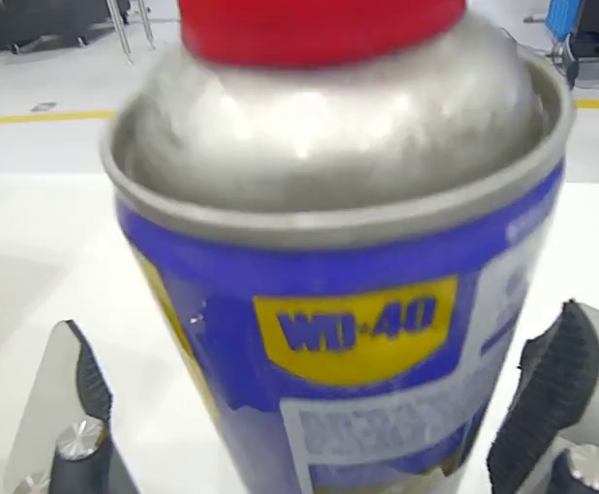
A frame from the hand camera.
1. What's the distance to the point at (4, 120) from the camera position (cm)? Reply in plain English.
Measured from the camera, the point at (4, 120) is 270.2 cm away.
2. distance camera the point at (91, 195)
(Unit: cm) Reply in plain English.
The z-distance from the camera to the point at (91, 195) is 37.7 cm.
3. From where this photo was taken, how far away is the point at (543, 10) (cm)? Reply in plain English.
Relative to the camera, the point at (543, 10) sits at a depth of 308.4 cm.
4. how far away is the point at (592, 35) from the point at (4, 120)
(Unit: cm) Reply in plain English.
Measured in 3D, the distance from the point at (4, 120) to the point at (592, 35) is 300.4 cm.
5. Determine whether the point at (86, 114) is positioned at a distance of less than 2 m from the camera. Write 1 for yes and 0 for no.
0
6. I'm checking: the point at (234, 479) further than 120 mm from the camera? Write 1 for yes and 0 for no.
1
